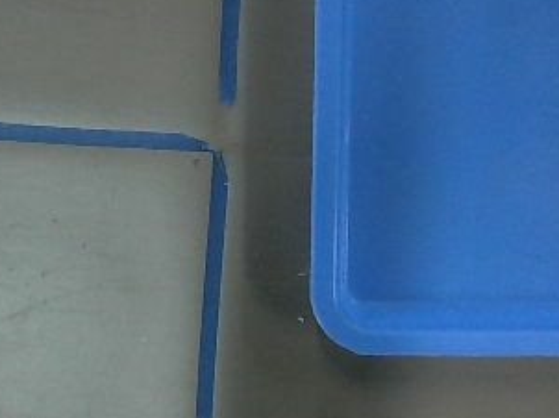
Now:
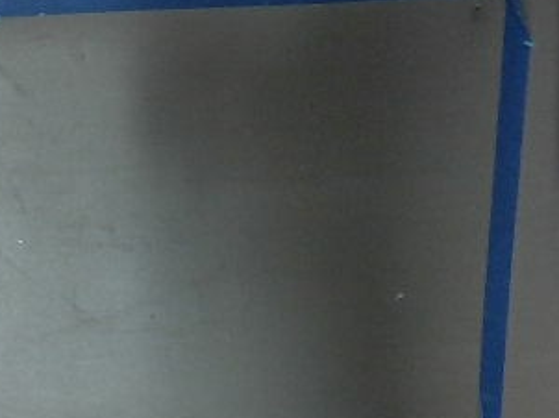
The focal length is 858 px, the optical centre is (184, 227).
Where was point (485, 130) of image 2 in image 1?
[200, 235]
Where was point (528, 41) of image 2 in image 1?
[227, 183]
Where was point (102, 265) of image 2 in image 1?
out of view
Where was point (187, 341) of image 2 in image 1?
[3, 356]
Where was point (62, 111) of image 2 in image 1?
out of view
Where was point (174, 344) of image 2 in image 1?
out of view
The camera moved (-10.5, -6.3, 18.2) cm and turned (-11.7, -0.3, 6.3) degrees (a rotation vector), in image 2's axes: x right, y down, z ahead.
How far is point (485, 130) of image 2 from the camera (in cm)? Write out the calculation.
In image 1: (200, 235)
Lens distortion: small
Corrected for the turn = (200, 235) rotated by (11.7, 0.3, -6.3) degrees = (196, 56)
Shift in x = 196 - 485 = -289 px
Pixels from centre = 196 - 184 = 12 px
Depth = (focal length · move right - pixels from centre · move ahead) / shift = (858 · (-10.5) - 12 · 18.2) / (-289) = (-9009 - 218.4) / (-289) = -9227.4 / (-289) = 31.9 cm
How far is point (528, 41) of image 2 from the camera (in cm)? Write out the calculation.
In image 1: (227, 183)
Lens distortion: small
Corrected for the turn = (227, 183) rotated by (11.7, 0.3, -6.3) degrees = (218, -2)
Shift in x = 218 - 528 = -310 px
Pixels from centre = 218 - 184 = 34 px
Depth = (focal length · move right - pixels from centre · move ahead) / shift = (858 · (-10.5) - 34 · 18.2) / (-310) = (-9009 - 618.8) / (-310) = -9627.8 / (-310) = 31.1 cm
